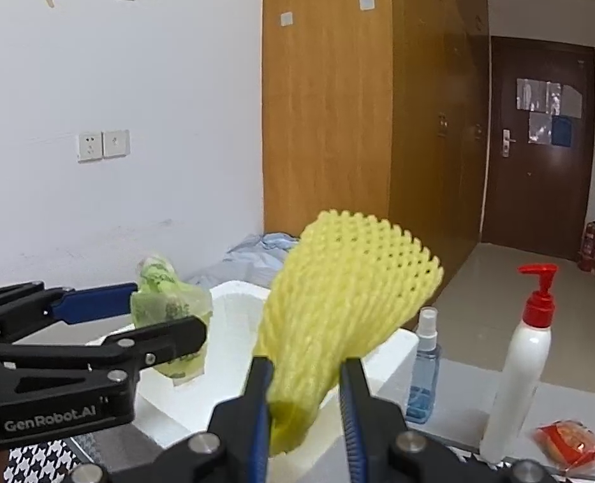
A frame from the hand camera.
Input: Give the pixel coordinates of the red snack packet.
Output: [572, 445]
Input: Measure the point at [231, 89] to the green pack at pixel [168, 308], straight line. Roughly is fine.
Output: Just about 143 cm.
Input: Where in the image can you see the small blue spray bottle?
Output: [423, 369]
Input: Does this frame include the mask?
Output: No
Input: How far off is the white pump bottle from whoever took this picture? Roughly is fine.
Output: I'd say 28 cm.
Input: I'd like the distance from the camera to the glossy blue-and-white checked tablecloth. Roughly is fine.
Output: I can't answer that: there isn't a glossy blue-and-white checked tablecloth in the photo.
